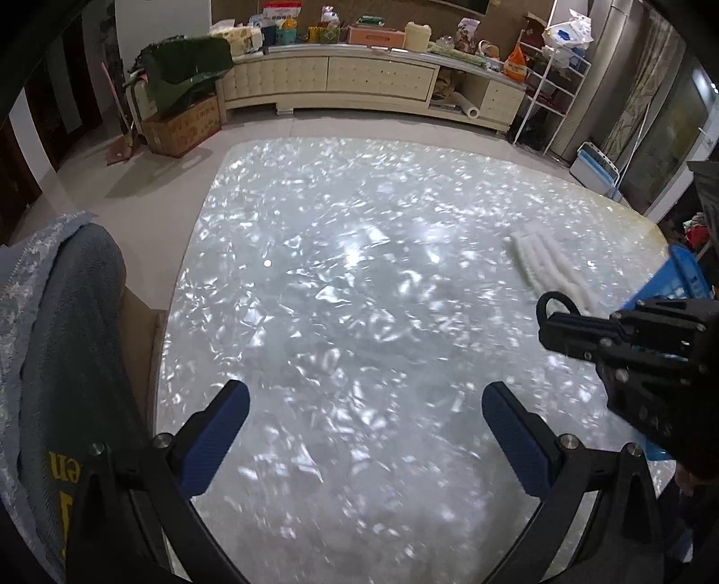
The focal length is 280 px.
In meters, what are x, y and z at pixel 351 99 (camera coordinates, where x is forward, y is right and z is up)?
(1.160, -0.062, 1.054)

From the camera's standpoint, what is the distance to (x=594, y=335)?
11.0 cm

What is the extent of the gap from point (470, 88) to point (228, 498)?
6.508 ft

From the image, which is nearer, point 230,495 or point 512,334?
point 230,495

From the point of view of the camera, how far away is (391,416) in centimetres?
17.8

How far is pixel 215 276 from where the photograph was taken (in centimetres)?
21.2

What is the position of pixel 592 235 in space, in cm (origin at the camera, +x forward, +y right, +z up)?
(32.5, 37.4, 10.8)

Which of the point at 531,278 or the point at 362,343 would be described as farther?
the point at 531,278

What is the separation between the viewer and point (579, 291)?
226mm

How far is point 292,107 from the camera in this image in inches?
45.19

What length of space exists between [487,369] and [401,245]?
5.31 inches

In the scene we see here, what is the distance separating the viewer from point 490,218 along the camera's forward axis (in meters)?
0.291

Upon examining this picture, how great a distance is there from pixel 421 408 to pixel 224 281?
18.6cm

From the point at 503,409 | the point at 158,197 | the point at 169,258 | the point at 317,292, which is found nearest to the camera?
the point at 503,409

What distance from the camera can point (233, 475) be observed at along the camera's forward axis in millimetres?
143

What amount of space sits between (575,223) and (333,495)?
1.553 ft

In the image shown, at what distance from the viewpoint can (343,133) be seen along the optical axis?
1123 millimetres
